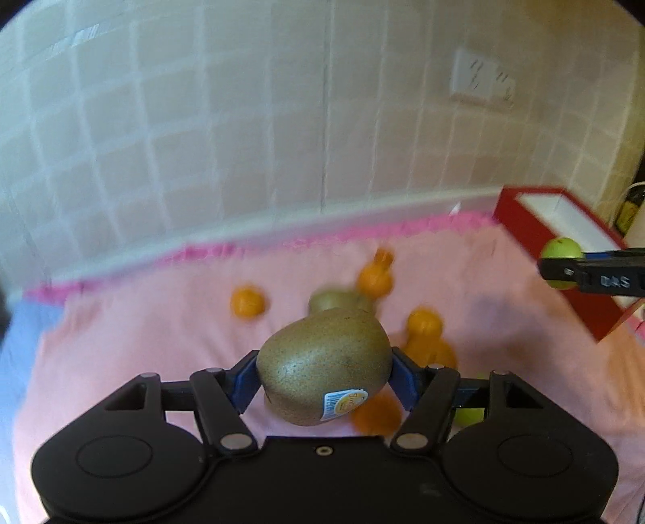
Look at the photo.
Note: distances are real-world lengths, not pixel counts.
1. Let me check the distance from the point at (552,132) to the point at (327,405).
about 72.6 centimetres
2. Quick one: how much further out is the point at (552,132) than the point at (84,383)?
about 25.4 centimetres
3. What distance separates the point at (73,300) from the camera?
about 32.4 centimetres
